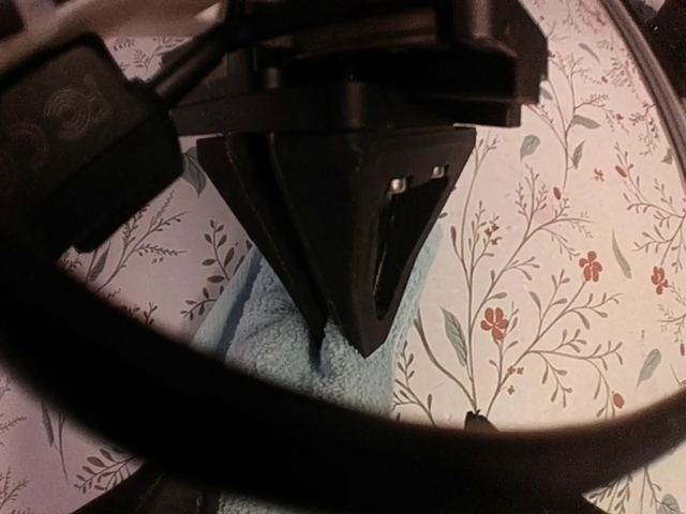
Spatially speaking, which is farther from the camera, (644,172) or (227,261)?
(644,172)

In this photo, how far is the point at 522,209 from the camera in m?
0.186

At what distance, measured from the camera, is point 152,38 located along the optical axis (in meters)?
0.237

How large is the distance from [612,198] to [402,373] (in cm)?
17.8

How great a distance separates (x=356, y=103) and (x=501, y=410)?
0.153 m

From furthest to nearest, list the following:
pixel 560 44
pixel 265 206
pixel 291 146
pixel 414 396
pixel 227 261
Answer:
pixel 560 44 → pixel 227 261 → pixel 414 396 → pixel 265 206 → pixel 291 146

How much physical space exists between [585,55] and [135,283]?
1.273 feet

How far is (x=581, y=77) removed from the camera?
0.232 meters

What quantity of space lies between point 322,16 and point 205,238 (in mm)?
141

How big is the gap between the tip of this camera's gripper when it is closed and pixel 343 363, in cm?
2.4

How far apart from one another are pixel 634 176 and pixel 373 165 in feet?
0.804

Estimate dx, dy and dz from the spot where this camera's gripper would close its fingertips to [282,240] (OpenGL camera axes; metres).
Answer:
(-0.016, 0.055, -0.004)

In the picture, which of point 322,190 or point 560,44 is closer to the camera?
point 322,190

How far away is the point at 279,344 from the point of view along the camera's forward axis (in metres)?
0.116

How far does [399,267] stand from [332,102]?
0.213 ft

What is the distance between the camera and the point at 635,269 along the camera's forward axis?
175mm

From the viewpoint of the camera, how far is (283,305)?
128mm

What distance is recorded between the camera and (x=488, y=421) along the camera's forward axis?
0.485 feet

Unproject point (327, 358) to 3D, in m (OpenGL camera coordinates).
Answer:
(-0.004, -0.034, -0.112)

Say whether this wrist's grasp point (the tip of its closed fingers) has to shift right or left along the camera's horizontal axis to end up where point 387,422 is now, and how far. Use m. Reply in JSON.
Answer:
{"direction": "right", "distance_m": 0.020}

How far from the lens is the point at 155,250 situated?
174 mm

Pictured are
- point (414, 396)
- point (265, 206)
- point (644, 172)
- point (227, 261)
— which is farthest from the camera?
point (644, 172)

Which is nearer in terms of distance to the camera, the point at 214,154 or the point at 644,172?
the point at 214,154

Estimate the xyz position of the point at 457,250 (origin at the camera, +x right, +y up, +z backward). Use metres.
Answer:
(0.059, 0.001, -0.177)

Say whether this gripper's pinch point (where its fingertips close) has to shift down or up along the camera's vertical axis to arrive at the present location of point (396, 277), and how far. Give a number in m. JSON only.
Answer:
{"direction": "up", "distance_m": 0.043}

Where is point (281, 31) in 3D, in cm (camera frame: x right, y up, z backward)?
(-1.2, 4.3, -6.2)

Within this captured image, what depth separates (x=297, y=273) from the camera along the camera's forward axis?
0.105m
